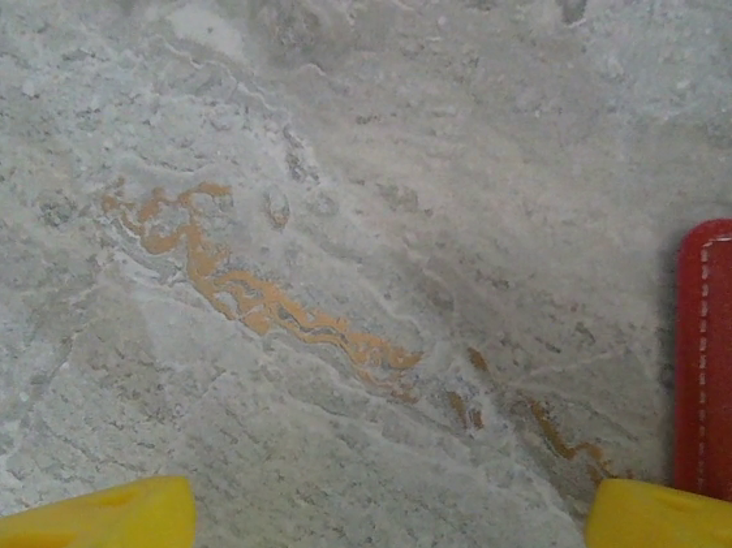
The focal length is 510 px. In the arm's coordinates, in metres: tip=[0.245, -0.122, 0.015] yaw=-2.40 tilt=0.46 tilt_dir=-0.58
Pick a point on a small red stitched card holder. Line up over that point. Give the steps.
Small red stitched card holder: at (728, 260)
Spot straight below the gripper: (399, 497)
Gap right in the image ≈ 0.055 m
Gap up in the image ≈ 0.043 m
Image right, in the arm's axes = (cos(yaw), sin(yaw)) = (cos(-2.40), sin(-2.40)) = (-0.737, -0.675)
Image up, in the arm's axes = (-sin(yaw), cos(yaw)) = (0.675, -0.737)
Move = gap right × image right + gap up × image up = 0.055 × (-0.737, -0.675) + 0.043 × (0.675, -0.737) = (-0.012, -0.069) m
Goal = tip + move = (0.245, -0.122) + (-0.012, -0.069) = (0.233, -0.191) m
Distance to move = √((-0.012)² + (-0.069)²) = 0.070 m
Lined up to begin with (within 0.02 m)? 0.070 ≥ 0.02, so no
